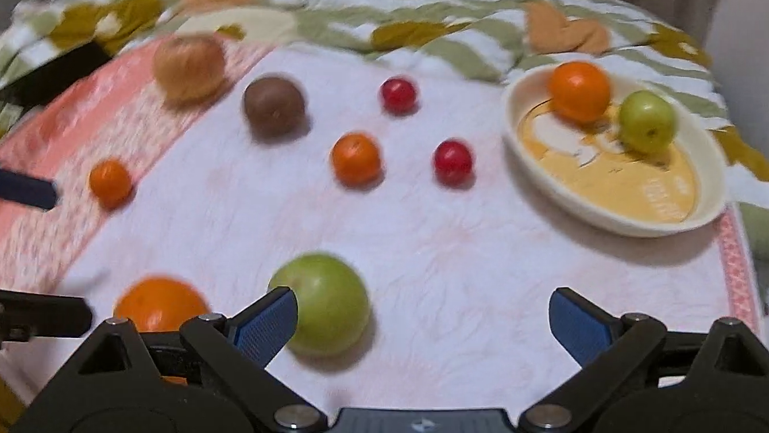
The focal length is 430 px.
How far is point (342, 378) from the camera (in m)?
0.20
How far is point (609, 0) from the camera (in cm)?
112.5
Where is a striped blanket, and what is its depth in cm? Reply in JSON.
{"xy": [410, 9], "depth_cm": 92.8}
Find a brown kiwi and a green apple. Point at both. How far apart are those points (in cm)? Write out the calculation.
Brown kiwi: pixel (273, 100), depth ≈ 30.9 cm
Green apple: pixel (333, 307), depth ≈ 19.1 cm
Difference across the image ≈ 14.3 cm
Depth difference = 30.9 − 19.1 = 11.8 cm
Total distance = √(difference across the image² + depth difference²) = √(14.3² + 11.8²) = 18.5 cm
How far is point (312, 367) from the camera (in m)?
0.21
